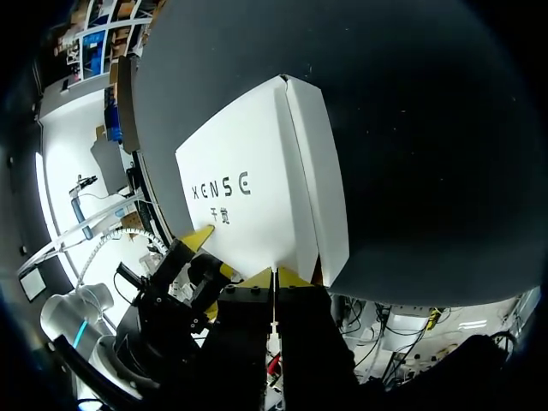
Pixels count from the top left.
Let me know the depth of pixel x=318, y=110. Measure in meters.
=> Roughly 0.10 m.
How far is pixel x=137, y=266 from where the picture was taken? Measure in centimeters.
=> Estimated at 237 cm.
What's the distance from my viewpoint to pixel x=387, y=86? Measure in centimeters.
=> I'd say 8 cm.
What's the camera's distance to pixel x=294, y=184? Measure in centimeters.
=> About 9 cm.
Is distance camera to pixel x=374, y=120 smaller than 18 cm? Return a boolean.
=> True
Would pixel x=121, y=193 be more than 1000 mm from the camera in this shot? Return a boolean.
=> True
